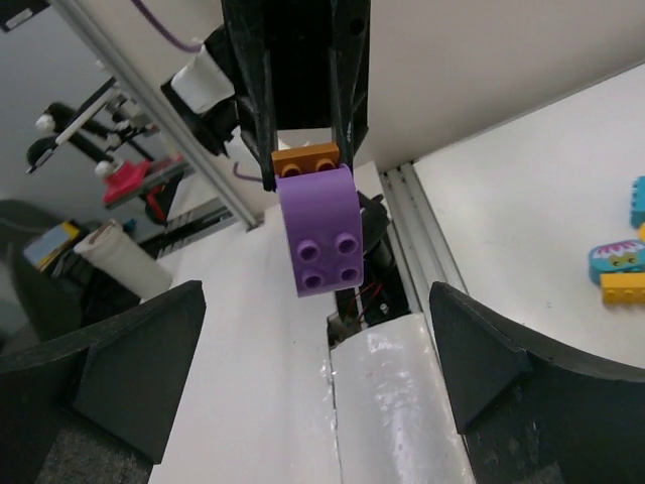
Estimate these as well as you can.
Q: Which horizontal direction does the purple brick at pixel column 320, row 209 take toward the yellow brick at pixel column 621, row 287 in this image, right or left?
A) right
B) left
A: A)
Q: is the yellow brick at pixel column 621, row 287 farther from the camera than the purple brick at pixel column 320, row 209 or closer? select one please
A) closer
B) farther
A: B)
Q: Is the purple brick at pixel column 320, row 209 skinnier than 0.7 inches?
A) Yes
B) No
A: B)
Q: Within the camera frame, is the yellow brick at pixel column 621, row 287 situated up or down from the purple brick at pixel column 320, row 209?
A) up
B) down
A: B)
